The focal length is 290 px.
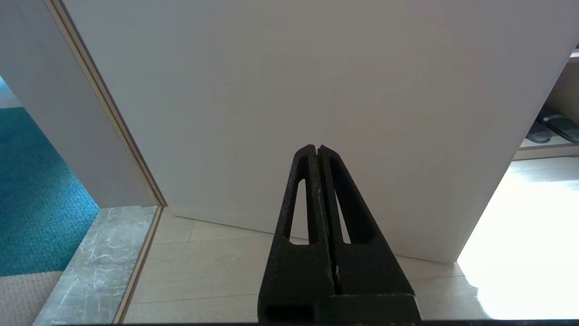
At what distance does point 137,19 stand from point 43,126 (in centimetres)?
51.1

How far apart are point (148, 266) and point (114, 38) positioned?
2.115 ft

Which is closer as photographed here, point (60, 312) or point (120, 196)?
point (60, 312)

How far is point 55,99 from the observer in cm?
78.8

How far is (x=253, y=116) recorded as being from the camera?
2.212 feet

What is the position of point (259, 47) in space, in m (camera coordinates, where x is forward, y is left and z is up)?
(0.564, 0.057, 0.230)

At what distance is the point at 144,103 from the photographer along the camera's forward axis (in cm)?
73.3

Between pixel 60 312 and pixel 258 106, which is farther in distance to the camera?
pixel 60 312

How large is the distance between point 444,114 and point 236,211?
0.642 meters

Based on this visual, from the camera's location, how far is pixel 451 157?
2.013 ft

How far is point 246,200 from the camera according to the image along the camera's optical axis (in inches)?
34.81

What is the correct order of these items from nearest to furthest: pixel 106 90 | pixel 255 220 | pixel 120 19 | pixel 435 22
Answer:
pixel 435 22 < pixel 120 19 < pixel 106 90 < pixel 255 220

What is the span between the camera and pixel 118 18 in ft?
1.968

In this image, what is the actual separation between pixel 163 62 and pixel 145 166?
0.401 metres

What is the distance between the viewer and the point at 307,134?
668 millimetres

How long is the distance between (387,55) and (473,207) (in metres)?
0.423

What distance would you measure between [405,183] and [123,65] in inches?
27.96

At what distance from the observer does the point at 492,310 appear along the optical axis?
75.2cm

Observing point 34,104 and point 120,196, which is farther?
point 120,196

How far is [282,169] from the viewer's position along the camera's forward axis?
0.759 metres

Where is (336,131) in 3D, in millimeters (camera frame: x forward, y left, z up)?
(645, -103, 77)

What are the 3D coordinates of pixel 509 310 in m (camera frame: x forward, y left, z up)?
(0.749, -0.565, -0.368)

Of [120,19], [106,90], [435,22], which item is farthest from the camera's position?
[106,90]
